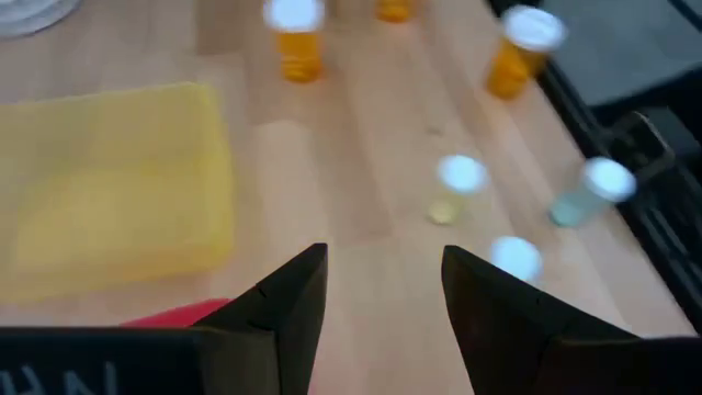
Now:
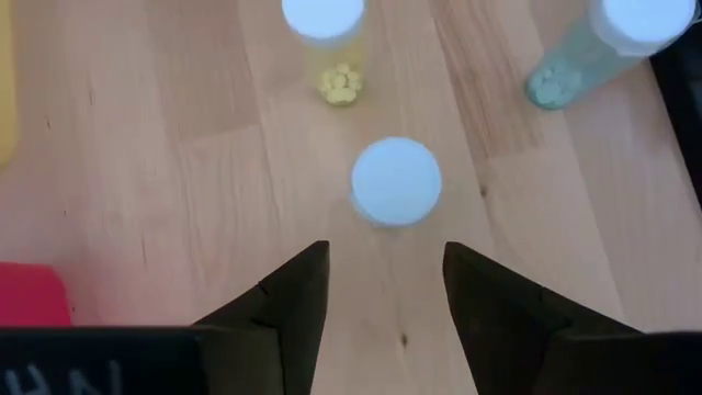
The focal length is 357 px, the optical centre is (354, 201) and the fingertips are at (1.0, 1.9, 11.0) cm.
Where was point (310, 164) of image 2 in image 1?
[428, 260]
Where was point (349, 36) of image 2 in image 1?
[473, 191]
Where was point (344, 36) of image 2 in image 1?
[471, 190]
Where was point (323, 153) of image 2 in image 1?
[435, 253]
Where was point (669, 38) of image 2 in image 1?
[627, 193]
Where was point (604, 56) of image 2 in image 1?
[595, 200]
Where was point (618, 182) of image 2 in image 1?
[615, 271]
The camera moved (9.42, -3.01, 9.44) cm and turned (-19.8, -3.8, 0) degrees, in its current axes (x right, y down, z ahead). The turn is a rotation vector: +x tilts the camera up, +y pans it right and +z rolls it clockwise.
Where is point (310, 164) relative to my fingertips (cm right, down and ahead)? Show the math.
Same point in image 1: (428, 260)
Lens distortion: small
Corrected for the turn = (428, 260) rotated by (19.8, 3.8, 0) degrees = (454, 135)
Parallax in x = 454 - 310 = 144 px
Pixels from centre = 454 - 354 = 100 px
Depth = (focal length * move right - pixels from centre * move ahead) / parallax = (357 * 9.42 - 100 * 9.44) / 144 = (3362.94 - 944) / 144 = 2418.94 / 144 = 16.8 cm
Right of the camera = (x - centre x) * depth / focal length = (310 - 354) * 16.8 / 357 = -2.1 cm
Down from the camera = (y - centre y) * depth / focal length = (164 - 201) * 16.8 / 357 = -1.7 cm
Offset = (right, down, depth) - fingertips = (-2.1, -1.7, 16.8) - (1.0, 1.9, 11.0) = (-3.1, -3.6, 5.8) cm
Between the fingers? no
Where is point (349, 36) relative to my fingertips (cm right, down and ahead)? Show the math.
Same point in image 1: (473, 191)
Lens distortion: small
Corrected for the turn = (473, 191) rotated by (19.8, 3.8, 0) degrees = (510, 59)
Parallax in x = 510 - 349 = 161 px
Pixels from centre = 510 - 354 = 156 px
Depth = (focal length * move right - pixels from centre * move ahead) / parallax = (357 * 9.42 - 156 * 9.44) / 161 = (3362.94 - 1472.64) / 161 = 1890.3 / 161 = 11.7 cm
Right of the camera = (x - centre x) * depth / focal length = (349 - 354) * 11.7 / 357 = -0.2 cm
Down from the camera = (y - centre y) * depth / focal length = (36 - 201) * 11.7 / 357 = -5.4 cm
Offset = (right, down, depth) - fingertips = (-0.2, -5.4, 11.7) - (1.0, 1.9, 11.0) = (-1.2, -7.3, 0.7) cm
Between the fingers? no
